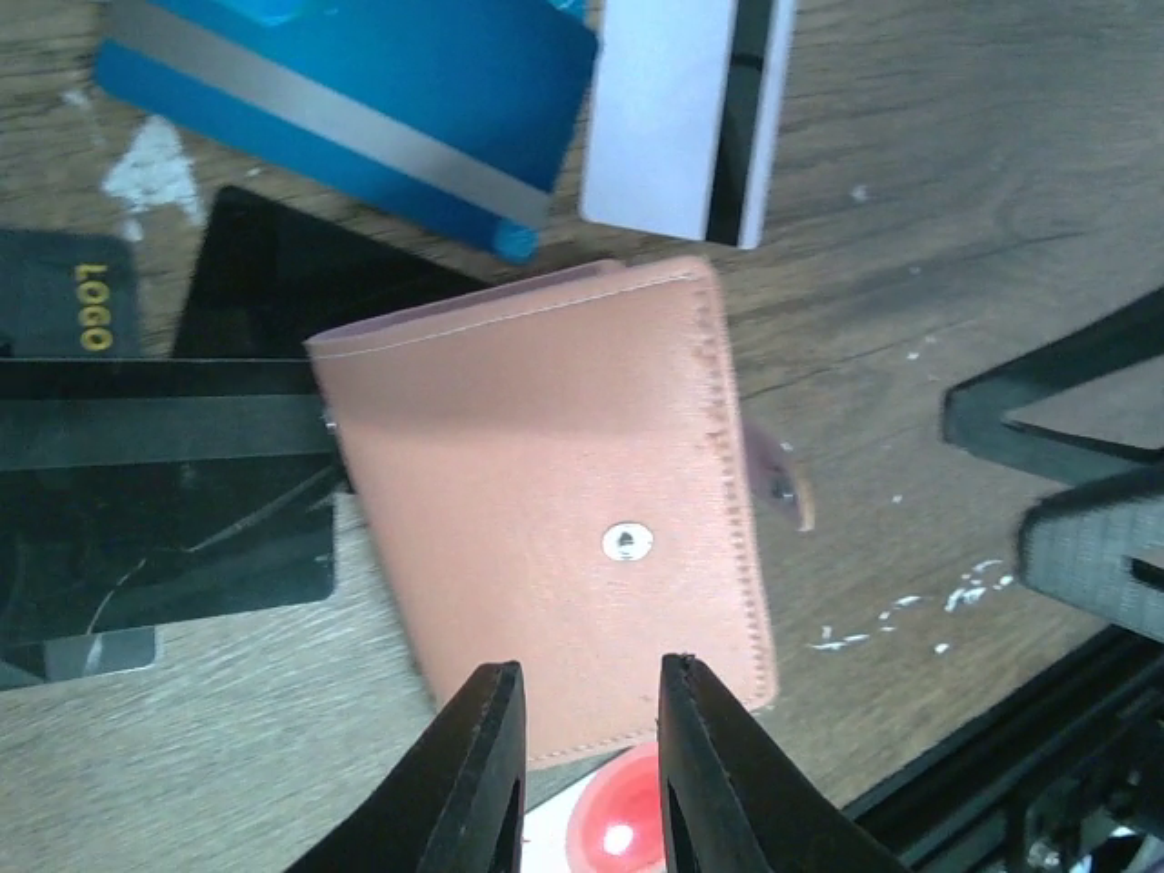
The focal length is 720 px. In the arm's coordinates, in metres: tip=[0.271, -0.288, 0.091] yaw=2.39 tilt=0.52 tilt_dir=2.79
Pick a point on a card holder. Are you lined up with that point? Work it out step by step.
Card holder: pixel (539, 431)
Going straight down, the gripper lands at: (460, 557)
Offset right in the picture ≈ 0.014 m
Offset up in the picture ≈ 0.026 m
Picture right, in the arm's axes = (cos(yaw), sin(yaw)) = (cos(2.39), sin(2.39)) = (-0.731, 0.683)
Picture up, in the arm's axes = (-sin(yaw), cos(yaw)) = (-0.683, -0.731)
Move = offset right * picture right + offset up * picture up = 0.014 * (-0.731, 0.683) + 0.026 * (-0.683, -0.731) = (-0.028, -0.009) m
Target = tip + move = (0.271, -0.288) + (-0.028, -0.009) = (0.243, -0.297) m
Length of the move = sqrt((-0.028)^2 + (-0.009)^2) = 0.029 m
Lined up (within 0.02 m)? 0.029 >= 0.02, so no
